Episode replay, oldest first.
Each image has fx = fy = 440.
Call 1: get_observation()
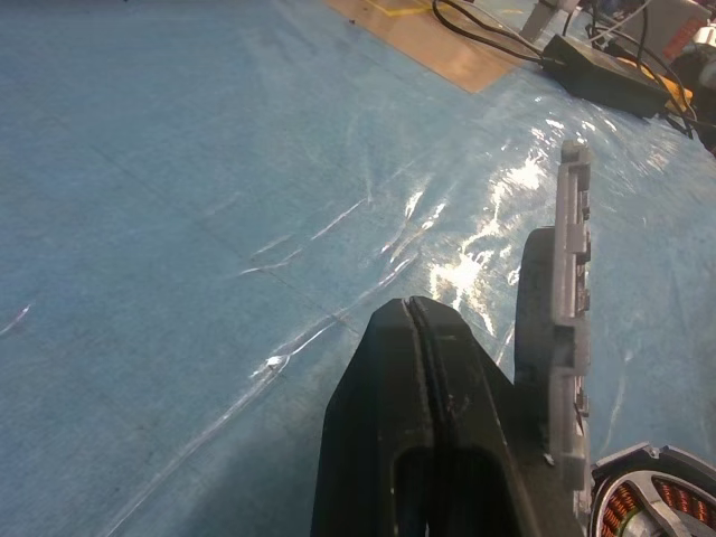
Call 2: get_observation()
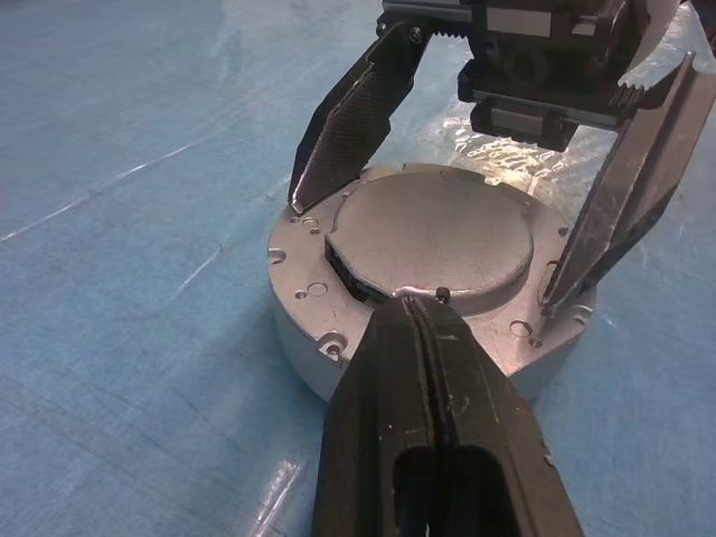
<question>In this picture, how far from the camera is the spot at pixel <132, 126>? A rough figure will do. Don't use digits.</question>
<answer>Twenty-four centimetres</answer>
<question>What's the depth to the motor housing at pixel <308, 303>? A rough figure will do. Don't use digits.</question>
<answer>Eleven centimetres</answer>
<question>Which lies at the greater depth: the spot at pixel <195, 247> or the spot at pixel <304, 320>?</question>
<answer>The spot at pixel <195, 247></answer>
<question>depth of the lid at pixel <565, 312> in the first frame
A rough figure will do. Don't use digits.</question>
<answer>Seven centimetres</answer>
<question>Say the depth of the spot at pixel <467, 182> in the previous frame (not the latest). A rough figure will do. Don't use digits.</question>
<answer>Thirty centimetres</answer>
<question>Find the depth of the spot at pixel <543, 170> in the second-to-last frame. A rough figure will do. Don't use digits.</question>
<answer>Thirty-seven centimetres</answer>
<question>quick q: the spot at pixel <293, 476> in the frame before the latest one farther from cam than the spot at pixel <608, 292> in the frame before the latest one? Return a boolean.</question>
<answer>False</answer>
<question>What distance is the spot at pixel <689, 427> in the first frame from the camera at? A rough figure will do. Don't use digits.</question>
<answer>Twenty-one centimetres</answer>
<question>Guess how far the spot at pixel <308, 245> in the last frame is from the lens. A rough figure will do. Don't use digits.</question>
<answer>Thirteen centimetres</answer>
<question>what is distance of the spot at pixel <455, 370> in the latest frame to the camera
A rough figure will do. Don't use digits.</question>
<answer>Seven centimetres</answer>
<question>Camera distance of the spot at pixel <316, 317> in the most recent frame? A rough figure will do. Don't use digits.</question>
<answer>Eleven centimetres</answer>
